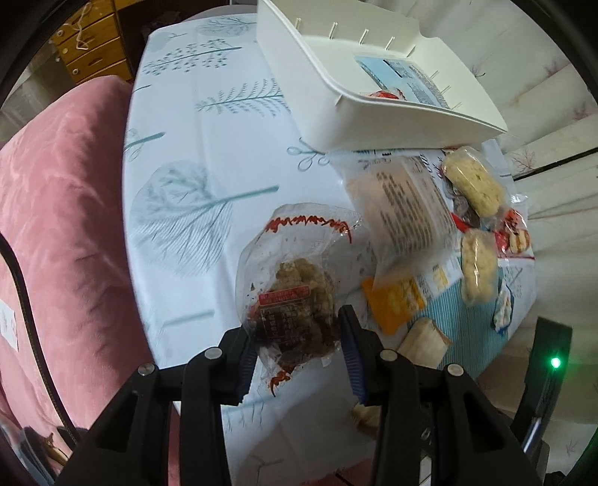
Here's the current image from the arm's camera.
The point at 379,197 is at a depth of 16.3 cm.
The camera sees the point at 236,82 at a depth of 19.5 cm.
Of the orange-and-white sachet at 396,303 and the point at 448,144, the lower depth value goes to the orange-and-white sachet at 396,303.
